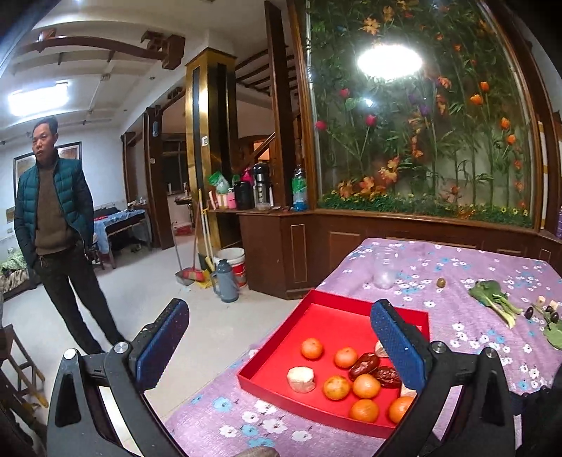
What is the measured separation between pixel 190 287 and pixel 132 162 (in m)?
3.510

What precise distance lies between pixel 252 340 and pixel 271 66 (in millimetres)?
2133

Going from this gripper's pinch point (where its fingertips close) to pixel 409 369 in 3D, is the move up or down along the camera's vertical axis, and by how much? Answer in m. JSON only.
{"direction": "down", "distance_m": 0.017}

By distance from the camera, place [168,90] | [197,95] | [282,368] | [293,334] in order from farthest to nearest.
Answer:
[168,90] → [197,95] → [293,334] → [282,368]

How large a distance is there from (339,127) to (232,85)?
4.803 ft

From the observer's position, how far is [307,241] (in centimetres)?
167.7

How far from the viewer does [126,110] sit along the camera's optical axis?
2922 millimetres

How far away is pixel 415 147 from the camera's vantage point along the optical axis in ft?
3.708

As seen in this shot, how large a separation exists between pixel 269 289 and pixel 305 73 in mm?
1831

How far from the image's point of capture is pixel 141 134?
10.884 feet

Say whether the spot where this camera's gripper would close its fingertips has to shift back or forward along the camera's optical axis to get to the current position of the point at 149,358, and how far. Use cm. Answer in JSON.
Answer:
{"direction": "back", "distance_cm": 7.0}

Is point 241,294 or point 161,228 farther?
point 161,228

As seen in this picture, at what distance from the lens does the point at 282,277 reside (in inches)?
68.15

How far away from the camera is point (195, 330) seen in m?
1.436

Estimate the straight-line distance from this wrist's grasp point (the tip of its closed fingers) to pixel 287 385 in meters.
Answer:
0.197

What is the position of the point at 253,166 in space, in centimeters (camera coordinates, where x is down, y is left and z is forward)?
(-64.9, 24.6, 192.2)

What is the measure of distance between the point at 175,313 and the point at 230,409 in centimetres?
21.5

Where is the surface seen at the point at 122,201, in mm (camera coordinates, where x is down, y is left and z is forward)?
(-791, 3508, 3819)

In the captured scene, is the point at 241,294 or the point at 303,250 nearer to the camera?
the point at 303,250

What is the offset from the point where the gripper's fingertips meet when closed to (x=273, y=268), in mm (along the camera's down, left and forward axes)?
(220, 54, 1633)

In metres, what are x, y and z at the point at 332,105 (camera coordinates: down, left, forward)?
(-0.969, -0.384, 1.348)

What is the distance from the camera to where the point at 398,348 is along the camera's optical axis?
7.3cm

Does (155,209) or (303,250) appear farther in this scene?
(155,209)

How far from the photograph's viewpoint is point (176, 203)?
417.1cm

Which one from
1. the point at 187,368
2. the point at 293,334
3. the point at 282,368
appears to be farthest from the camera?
the point at 187,368

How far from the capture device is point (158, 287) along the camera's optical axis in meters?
2.093

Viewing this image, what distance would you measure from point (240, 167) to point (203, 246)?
928 millimetres
